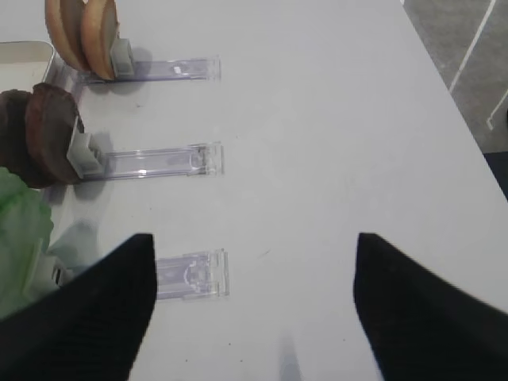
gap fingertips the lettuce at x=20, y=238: 0.184 meters
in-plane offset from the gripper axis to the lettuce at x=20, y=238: 0.143 meters to the left / 0.053 meters down
